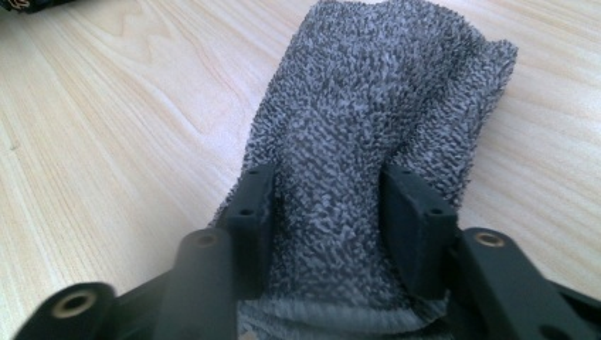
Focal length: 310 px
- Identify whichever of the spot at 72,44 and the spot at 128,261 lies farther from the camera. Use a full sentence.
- For the spot at 72,44 versus the spot at 128,261, the deeper object is the spot at 72,44.
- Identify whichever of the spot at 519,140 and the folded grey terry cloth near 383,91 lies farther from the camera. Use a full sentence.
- For the spot at 519,140 versus the folded grey terry cloth near 383,91, the deeper object is the spot at 519,140.
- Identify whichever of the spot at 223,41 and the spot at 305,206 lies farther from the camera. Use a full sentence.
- For the spot at 223,41 versus the spot at 305,206, the deeper object is the spot at 223,41.
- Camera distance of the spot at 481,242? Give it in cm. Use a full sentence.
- The spot at 481,242 sits 6.5 centimeters from the camera.
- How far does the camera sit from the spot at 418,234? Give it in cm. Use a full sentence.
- The scene depth at the spot at 418,234 is 7.2 centimeters.
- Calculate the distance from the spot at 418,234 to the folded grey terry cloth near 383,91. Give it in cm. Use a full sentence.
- The estimated distance from the folded grey terry cloth near 383,91 to the spot at 418,234 is 4.2 centimeters.
